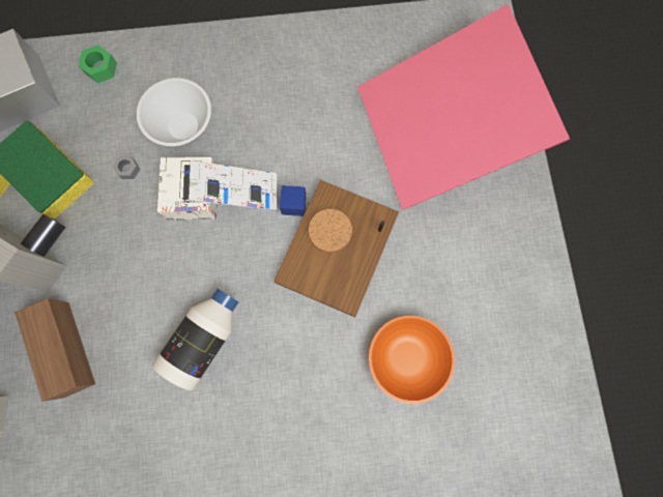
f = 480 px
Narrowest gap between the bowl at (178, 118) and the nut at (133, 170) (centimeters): 4 centimetres
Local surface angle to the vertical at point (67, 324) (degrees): 0 degrees
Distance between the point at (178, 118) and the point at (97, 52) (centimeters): 14 centimetres
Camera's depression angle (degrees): 77 degrees
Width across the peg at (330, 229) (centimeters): 5 centimetres
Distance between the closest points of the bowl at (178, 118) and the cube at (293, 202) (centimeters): 11 centimetres
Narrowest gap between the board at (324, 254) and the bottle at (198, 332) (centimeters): 5 centimetres
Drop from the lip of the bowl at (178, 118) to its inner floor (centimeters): 4 centimetres
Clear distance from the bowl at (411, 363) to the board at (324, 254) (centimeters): 3 centimetres
